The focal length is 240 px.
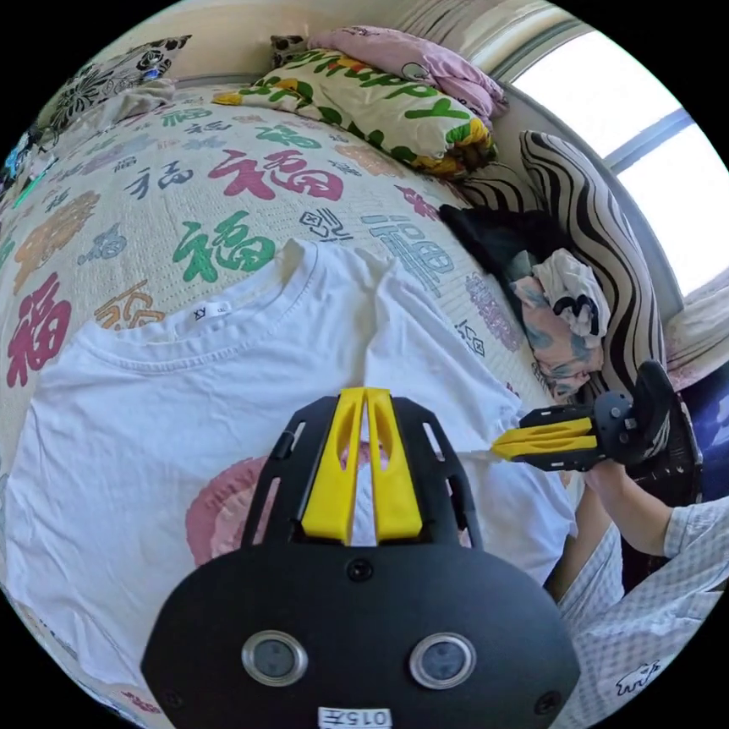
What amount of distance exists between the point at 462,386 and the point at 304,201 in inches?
12.64

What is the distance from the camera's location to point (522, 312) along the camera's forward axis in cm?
42.6

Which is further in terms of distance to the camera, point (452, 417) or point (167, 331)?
point (452, 417)

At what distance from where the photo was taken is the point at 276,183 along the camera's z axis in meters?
0.276

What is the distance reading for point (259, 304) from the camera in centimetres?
19.9

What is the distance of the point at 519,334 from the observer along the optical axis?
1.359 ft

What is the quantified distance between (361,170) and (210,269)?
0.409m

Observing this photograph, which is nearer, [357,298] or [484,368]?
[357,298]

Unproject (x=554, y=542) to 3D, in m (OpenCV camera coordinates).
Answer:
(0.320, 0.289, 0.244)

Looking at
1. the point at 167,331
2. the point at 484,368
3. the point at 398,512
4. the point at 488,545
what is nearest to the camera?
the point at 398,512

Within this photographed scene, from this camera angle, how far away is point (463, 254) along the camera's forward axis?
42.3 cm

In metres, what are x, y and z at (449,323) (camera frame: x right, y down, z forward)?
(0.114, -0.056, 0.307)

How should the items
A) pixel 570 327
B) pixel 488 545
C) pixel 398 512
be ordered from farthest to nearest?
pixel 570 327 > pixel 488 545 > pixel 398 512

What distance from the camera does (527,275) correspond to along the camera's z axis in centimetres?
43.5

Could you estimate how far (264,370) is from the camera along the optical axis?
0.181 m

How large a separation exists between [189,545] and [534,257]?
0.736 metres

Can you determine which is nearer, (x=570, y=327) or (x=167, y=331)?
(x=167, y=331)

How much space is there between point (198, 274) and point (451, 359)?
292 mm

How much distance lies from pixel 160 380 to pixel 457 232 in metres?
0.558

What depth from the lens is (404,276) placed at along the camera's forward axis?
298mm

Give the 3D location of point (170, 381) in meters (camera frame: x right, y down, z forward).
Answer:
(-0.149, 0.010, 0.146)

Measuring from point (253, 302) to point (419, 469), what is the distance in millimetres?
194

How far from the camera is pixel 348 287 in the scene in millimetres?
251
